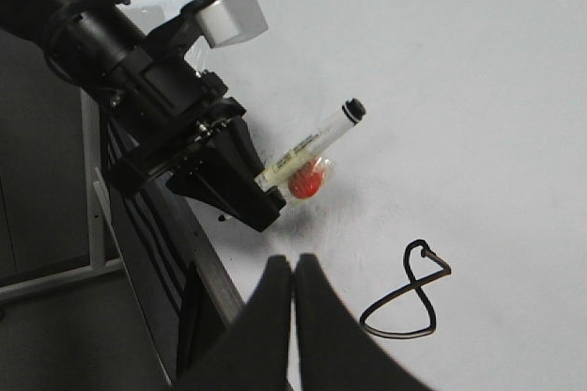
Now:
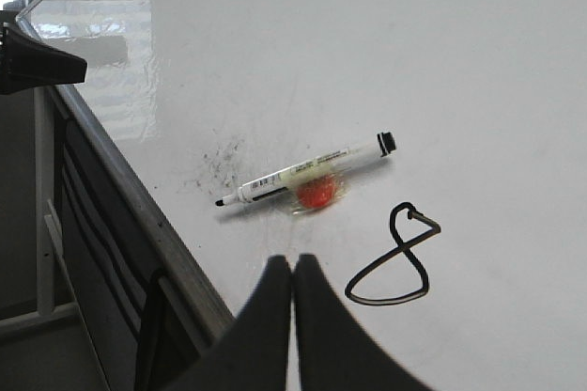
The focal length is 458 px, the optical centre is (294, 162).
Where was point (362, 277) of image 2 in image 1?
[375, 309]
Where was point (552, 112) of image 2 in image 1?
[568, 164]
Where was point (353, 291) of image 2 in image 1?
[367, 322]
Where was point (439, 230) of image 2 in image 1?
[449, 272]
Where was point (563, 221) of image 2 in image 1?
[565, 279]
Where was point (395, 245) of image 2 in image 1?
[408, 281]
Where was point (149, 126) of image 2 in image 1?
hidden
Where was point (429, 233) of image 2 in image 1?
[440, 274]
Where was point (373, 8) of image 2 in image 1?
[401, 28]
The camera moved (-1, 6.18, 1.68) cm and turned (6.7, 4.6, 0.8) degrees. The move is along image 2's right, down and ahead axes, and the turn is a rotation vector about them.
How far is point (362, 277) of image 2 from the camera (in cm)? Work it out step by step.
Match in image 1: (375, 309)
Lens distortion: small
With the camera's turn undone = (375, 309) rotated by (-6.7, -4.6, -0.8) degrees = (343, 368)
Parallax in y = 368 - 277 = 91 px
Pixels from centre = 368 - 162 = 206 px
Depth = (focal length * move down - pixels from centre * move ahead) / parallax = (458 * 6.18 - 206 * 1.68) / 91 = (2830.44 - 346.08) / 91 = 2484.36 / 91 = 27.3 cm
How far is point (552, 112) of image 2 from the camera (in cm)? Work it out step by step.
Match in image 1: (568, 164)
Lens distortion: small
With the camera's turn undone = (568, 164) rotated by (-6.7, -4.6, -0.8) degrees = (522, 213)
Parallax in y = 213 - 112 = 101 px
Pixels from centre = 213 - 162 = 51 px
Depth = (focal length * move down - pixels from centre * move ahead) / parallax = (458 * 6.18 - 51 * 1.68) / 101 = (2830.44 - 85.68) / 101 = 2744.76 / 101 = 27.2 cm
